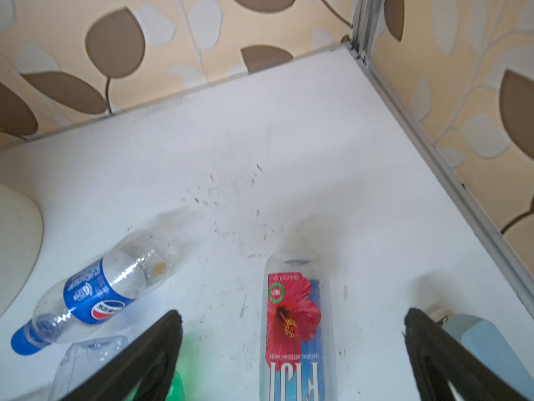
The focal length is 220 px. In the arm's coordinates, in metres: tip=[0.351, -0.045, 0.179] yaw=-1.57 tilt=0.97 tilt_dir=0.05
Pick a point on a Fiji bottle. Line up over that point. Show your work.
Fiji bottle: at (291, 312)
Where the gripper would land: (300, 325)
Offset right in the image ≈ -0.007 m
Offset up in the image ≈ 0.008 m
Image right, in the arm's axes = (cos(yaw), sin(yaw)) = (cos(-1.57), sin(-1.57)) = (0.001, -1.000)
Image up, in the arm's axes = (-sin(yaw), cos(yaw)) = (1.000, 0.001)
Move = offset right × image right + offset up × image up = -0.007 × (0.001, -1.000) + 0.008 × (1.000, 0.001) = (0.008, 0.007) m
New position = tip + move = (0.351, -0.045) + (0.008, 0.007) = (0.359, -0.038) m
Length of the move = √(0.008² + 0.007²) = 0.011 m
Lined up before the move (within 0.02 m)? 0.011 < 0.02, so yes
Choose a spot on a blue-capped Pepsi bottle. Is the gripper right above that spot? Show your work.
Blue-capped Pepsi bottle: at (104, 291)
Where the gripper would land: (300, 325)
Offset right in the image ≈ -0.192 m
Offset up in the image ≈ 0.027 m
Image right, in the arm's axes = (cos(yaw), sin(yaw)) = (cos(-1.57), sin(-1.57)) = (0.001, -1.000)
Image up, in the arm's axes = (-sin(yaw), cos(yaw)) = (1.000, 0.001)
Move = offset right × image right + offset up × image up = -0.192 × (0.001, -1.000) + 0.027 × (1.000, 0.001) = (0.027, 0.192) m
New position = tip + move = (0.351, -0.045) + (0.027, 0.192) = (0.378, 0.147) m
Length of the move = √(0.027² + 0.192²) = 0.194 m
Lined up (within 0.02 m)? 0.194 ≥ 0.02, so no
